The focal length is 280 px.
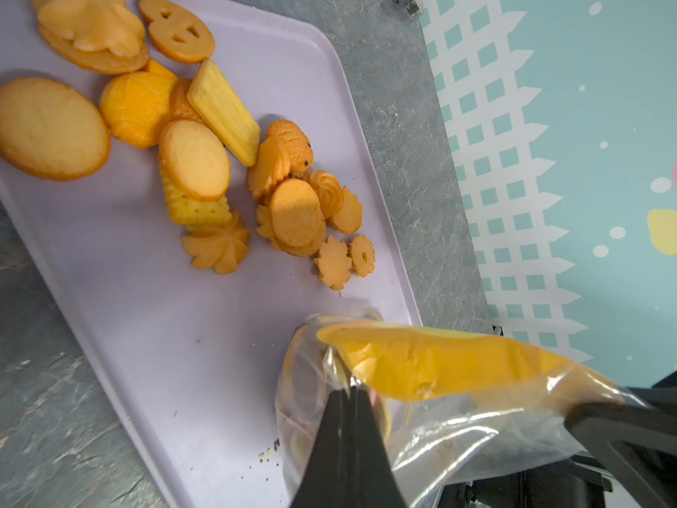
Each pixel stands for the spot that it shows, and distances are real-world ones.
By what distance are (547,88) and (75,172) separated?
2.065 ft

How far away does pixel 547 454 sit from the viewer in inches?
5.68

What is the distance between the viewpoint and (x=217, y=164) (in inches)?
6.65

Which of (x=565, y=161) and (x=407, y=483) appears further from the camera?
(x=565, y=161)

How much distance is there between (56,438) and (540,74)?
684 millimetres

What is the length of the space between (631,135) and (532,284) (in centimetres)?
27.7

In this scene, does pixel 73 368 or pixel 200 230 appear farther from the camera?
pixel 200 230

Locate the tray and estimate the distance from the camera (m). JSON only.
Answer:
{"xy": [155, 308], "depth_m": 0.159}

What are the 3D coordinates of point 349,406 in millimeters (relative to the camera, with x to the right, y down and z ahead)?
(3, 43, 87)

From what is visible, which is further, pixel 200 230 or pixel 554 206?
pixel 554 206

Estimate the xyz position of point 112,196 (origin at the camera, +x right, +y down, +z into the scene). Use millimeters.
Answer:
(-118, -28, 150)

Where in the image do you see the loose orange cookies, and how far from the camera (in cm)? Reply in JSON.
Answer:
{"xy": [199, 175], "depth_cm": 16.0}

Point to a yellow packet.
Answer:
(441, 365)

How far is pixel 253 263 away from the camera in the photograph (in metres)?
0.204

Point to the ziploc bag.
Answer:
(485, 422)

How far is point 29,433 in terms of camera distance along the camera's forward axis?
124 mm

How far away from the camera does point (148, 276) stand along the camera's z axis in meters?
0.158

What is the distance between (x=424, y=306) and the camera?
0.397 metres

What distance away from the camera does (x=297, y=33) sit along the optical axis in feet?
0.858

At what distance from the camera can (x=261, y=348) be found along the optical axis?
201 mm

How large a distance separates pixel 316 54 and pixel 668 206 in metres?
0.558
